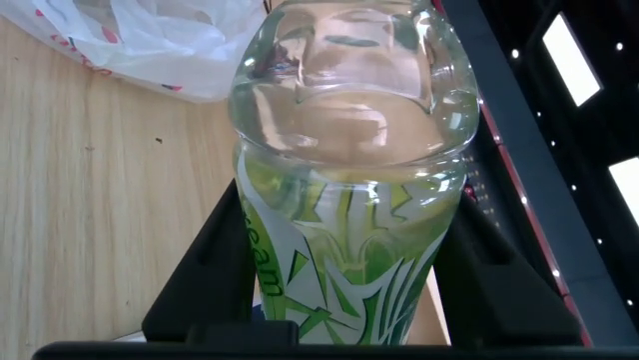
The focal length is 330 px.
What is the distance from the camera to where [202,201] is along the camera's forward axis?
0.263 meters

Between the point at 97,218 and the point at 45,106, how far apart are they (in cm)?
6.3

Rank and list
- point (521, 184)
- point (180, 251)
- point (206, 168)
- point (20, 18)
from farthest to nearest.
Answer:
point (521, 184) > point (206, 168) > point (180, 251) > point (20, 18)

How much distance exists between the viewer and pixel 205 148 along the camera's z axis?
291 mm

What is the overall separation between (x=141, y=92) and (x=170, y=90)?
0.020 meters

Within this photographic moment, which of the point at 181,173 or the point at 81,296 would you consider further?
the point at 181,173

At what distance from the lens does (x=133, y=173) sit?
0.205 m

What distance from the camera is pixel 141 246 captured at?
19.2 centimetres

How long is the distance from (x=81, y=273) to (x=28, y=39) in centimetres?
12.8

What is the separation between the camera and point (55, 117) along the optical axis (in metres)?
0.169

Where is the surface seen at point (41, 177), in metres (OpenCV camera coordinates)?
(-0.130, -0.001, 0.152)

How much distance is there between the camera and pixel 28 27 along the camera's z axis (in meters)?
0.173

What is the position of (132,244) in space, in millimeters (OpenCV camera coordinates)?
(-107, 37, 187)

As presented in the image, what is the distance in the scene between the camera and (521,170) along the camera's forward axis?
1828 mm

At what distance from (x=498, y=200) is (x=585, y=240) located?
0.511m

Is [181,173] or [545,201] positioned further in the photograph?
[545,201]

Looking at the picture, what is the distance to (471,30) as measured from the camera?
79.65 inches

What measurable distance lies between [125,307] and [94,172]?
0.075m

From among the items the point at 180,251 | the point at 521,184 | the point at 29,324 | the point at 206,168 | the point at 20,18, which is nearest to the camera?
the point at 29,324

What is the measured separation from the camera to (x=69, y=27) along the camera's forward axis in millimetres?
164

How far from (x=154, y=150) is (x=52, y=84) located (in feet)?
0.226

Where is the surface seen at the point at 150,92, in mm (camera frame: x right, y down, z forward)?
(-131, -68, 254)

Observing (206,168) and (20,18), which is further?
(206,168)
